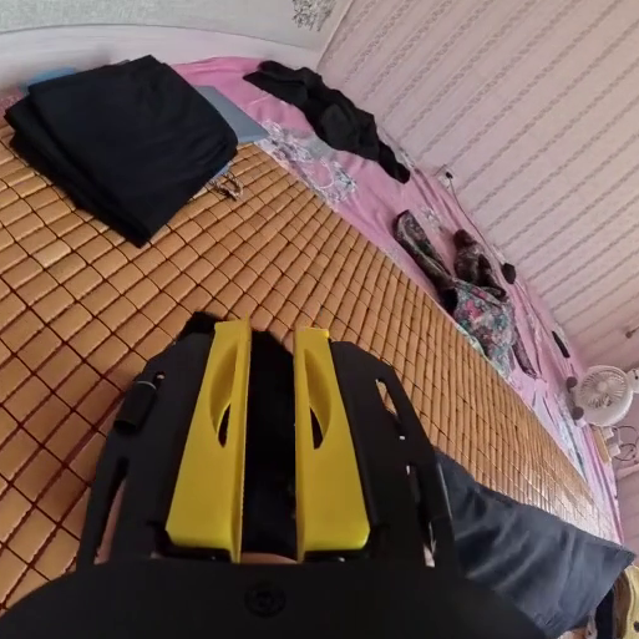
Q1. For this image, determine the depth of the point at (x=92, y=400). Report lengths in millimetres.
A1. 245 mm

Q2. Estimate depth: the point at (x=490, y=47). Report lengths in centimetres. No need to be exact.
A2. 119 cm

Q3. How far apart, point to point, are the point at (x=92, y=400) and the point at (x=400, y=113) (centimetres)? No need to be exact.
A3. 174 cm

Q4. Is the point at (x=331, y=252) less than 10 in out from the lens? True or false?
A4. False

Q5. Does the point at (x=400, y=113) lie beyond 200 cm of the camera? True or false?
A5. False

